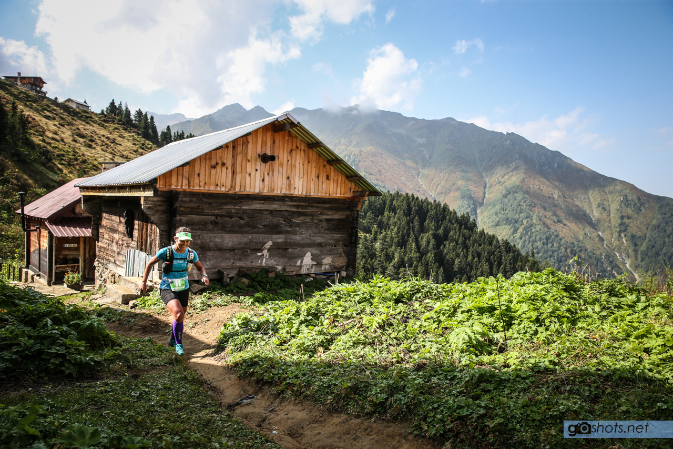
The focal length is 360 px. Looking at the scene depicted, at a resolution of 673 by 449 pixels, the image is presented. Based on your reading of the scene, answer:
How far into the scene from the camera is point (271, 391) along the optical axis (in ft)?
15.9

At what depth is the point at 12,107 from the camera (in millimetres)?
46688

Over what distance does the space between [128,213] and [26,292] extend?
6863 mm

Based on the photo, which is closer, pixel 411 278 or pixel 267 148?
pixel 411 278

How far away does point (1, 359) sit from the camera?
3832 mm

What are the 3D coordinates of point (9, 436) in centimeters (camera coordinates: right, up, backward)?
(-208, -135, -231)

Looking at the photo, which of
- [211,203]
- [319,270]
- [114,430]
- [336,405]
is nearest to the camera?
[114,430]

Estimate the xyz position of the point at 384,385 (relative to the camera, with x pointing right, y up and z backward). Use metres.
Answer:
(0.55, -1.85, -4.18)

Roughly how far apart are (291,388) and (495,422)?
2507mm

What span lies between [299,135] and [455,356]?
8607mm

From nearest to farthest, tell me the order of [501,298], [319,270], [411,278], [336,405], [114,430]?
1. [114,430]
2. [336,405]
3. [501,298]
4. [411,278]
5. [319,270]

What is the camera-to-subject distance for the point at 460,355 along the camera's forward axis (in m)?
4.69

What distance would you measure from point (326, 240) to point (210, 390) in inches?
323

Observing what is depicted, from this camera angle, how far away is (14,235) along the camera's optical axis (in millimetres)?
28844

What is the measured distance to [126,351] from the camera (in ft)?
18.6

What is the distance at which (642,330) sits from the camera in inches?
176

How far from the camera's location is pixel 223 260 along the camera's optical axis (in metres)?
10.9

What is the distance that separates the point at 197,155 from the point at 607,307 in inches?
369

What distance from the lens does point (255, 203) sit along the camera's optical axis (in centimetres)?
1136

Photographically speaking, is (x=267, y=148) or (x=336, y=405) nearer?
(x=336, y=405)

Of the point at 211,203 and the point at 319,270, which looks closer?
the point at 211,203

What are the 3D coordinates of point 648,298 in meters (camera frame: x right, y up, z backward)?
(4.94, -1.18, -5.74)

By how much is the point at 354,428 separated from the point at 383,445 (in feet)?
1.33
